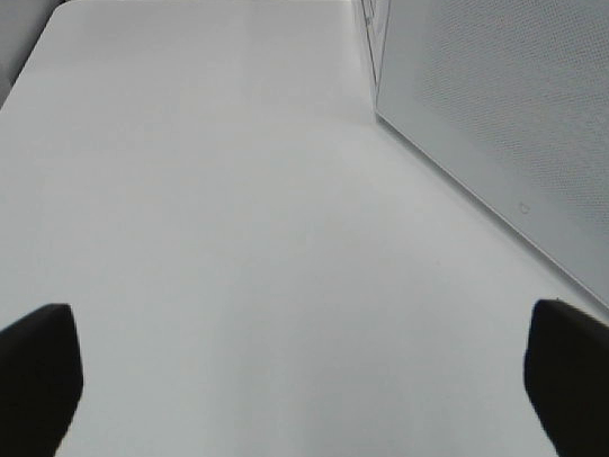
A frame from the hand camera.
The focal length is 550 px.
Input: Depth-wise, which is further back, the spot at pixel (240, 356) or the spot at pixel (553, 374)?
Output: The spot at pixel (240, 356)
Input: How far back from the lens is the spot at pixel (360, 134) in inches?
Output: 20.2 inches
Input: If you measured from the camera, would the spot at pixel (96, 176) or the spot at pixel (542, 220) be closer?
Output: The spot at pixel (542, 220)
